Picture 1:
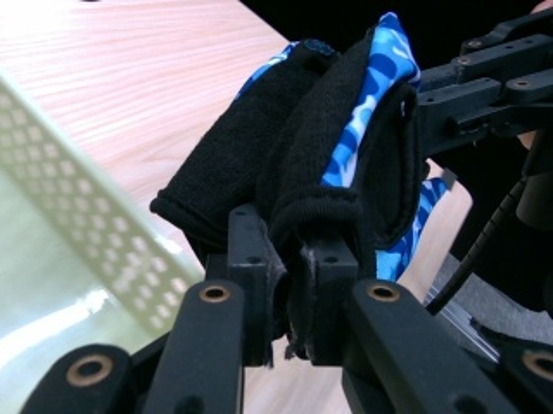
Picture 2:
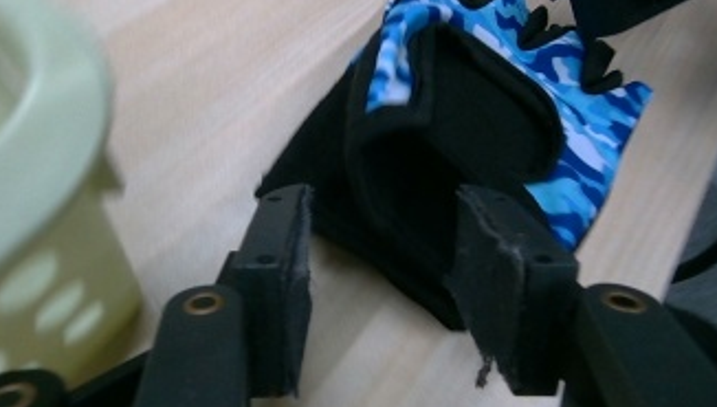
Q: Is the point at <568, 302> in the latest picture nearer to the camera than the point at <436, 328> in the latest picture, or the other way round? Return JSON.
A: {"value": "point at <568, 302> in the latest picture"}
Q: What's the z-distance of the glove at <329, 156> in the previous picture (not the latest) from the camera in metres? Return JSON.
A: {"value_m": 0.089}
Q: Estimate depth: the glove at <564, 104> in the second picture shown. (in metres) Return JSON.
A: {"value_m": 0.151}
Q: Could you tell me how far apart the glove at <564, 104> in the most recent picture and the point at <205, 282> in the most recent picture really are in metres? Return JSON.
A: {"value_m": 0.120}
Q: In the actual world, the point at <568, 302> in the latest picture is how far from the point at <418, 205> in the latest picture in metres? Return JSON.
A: {"value_m": 0.049}
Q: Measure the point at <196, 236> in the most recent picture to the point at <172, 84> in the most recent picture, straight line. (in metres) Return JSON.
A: {"value_m": 0.053}
